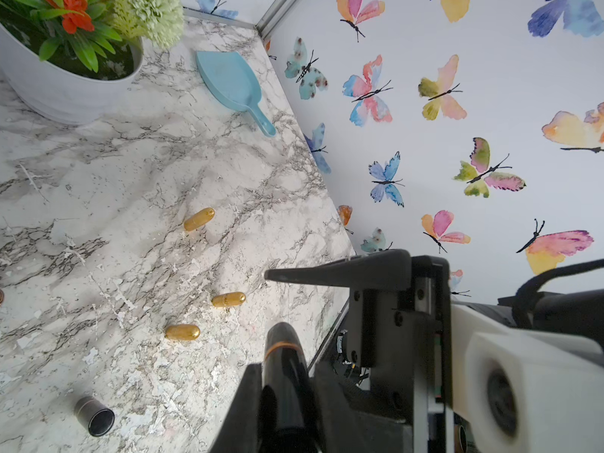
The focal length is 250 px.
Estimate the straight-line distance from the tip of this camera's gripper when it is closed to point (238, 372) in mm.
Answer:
363

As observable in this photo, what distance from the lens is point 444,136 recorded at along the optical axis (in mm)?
629

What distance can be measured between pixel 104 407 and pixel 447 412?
27.6 centimetres

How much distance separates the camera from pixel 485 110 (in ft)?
1.890

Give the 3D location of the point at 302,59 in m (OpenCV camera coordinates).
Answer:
(-0.002, -0.436, 0.717)

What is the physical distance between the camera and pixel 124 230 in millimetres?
322

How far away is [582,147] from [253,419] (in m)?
0.737

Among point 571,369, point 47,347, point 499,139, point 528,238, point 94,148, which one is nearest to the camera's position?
point 571,369

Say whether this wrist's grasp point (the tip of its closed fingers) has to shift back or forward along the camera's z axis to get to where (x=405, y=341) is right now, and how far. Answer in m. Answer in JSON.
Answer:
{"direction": "forward", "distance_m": 0.041}

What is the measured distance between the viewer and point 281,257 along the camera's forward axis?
0.538 meters

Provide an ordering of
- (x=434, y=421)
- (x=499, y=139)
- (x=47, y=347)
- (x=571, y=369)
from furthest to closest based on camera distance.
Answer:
(x=499, y=139) > (x=47, y=347) > (x=434, y=421) > (x=571, y=369)

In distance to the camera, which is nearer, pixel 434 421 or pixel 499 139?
pixel 434 421

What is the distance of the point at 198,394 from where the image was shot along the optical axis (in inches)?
13.55

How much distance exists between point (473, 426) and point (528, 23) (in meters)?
0.677

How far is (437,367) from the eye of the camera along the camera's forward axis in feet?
0.432

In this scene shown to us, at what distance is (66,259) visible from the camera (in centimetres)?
27.0

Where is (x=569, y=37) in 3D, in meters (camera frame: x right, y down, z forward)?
(0.462, -0.309, 0.485)

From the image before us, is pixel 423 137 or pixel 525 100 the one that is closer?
pixel 525 100

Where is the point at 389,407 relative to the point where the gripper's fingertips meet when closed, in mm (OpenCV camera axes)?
(53, 37, 42)

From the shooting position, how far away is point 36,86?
0.768ft

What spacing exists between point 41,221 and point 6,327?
10.4cm

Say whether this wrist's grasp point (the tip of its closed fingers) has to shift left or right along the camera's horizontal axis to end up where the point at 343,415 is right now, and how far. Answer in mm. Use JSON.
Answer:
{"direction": "right", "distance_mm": 18}

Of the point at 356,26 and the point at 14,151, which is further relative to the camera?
the point at 356,26

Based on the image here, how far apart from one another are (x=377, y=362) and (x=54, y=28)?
1.232 ft

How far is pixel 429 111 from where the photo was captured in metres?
0.625

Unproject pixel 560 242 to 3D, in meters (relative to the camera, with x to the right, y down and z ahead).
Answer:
(0.559, 0.032, 0.597)

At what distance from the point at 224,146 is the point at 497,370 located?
49.6 cm
